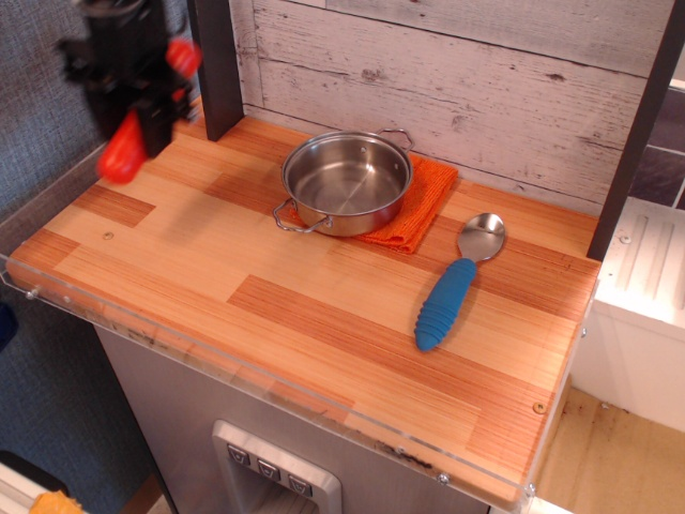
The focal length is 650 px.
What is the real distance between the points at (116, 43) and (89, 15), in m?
0.023
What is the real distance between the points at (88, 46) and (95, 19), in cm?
4.5
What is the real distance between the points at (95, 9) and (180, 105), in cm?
7.5
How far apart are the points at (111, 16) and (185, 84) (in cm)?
5.6
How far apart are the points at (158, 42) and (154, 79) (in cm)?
3.2
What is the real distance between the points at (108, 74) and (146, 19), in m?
0.042
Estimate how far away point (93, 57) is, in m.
0.421
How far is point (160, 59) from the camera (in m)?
0.423
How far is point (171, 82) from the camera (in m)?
0.408
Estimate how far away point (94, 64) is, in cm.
41.7
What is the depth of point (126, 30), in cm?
39.0
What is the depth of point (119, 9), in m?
0.376
